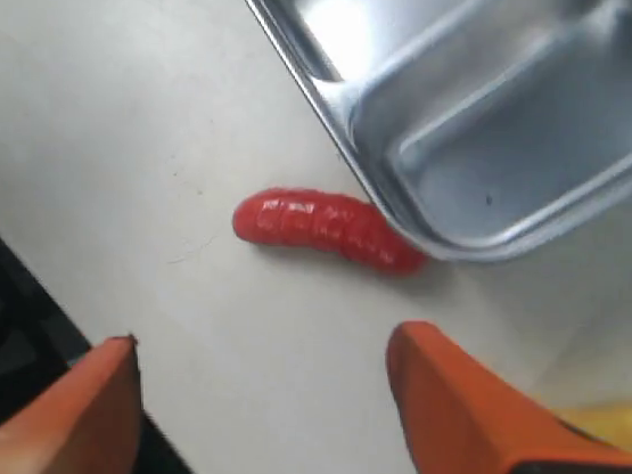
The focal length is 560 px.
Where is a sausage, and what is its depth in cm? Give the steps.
Location: (325, 228)
Edge pixels: (326, 251), (340, 194)
Apparent size = sqrt((340 - 326)^2 + (251 - 194)^2) = 59 px
Actual size: about 2.7 cm
Depth = focal length * actual size / apparent size = 560 * 2.7 / 59 = 25.6 cm
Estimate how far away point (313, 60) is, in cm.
28.7
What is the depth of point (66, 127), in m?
0.35
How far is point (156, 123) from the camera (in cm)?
32.9
